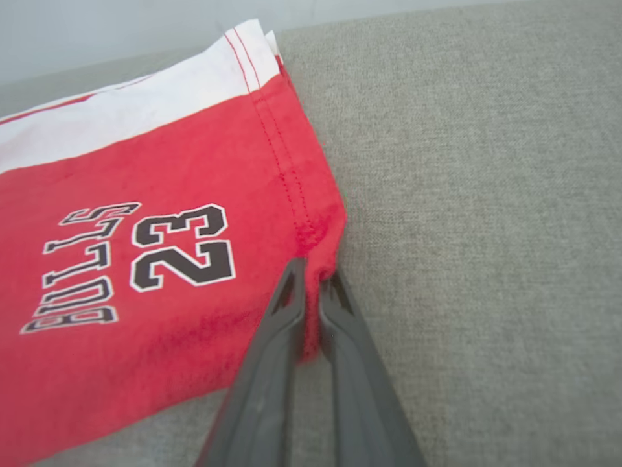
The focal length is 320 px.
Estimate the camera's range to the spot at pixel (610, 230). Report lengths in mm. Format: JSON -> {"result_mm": 92}
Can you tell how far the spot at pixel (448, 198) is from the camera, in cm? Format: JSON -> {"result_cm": 10.7}
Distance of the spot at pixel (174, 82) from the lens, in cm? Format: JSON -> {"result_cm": 15.8}
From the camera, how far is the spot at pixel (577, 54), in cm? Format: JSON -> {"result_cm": 13.1}
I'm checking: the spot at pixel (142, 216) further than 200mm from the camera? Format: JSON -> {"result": false}
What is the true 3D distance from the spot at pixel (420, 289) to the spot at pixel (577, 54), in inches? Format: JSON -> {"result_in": 5.3}
